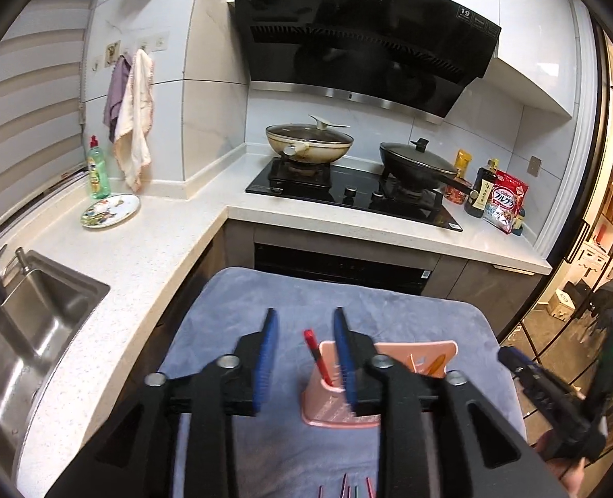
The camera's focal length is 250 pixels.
Give me the range from the camera to the point at (123, 192). Answer in cm. Format: JSON
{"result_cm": 64.4}
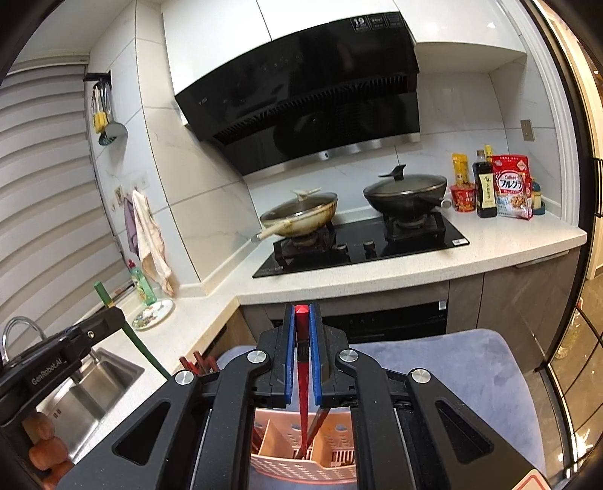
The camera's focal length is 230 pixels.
Give me the range from the camera to the point at (329, 162). Answer in cm. Format: JSON
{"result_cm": 106.8}
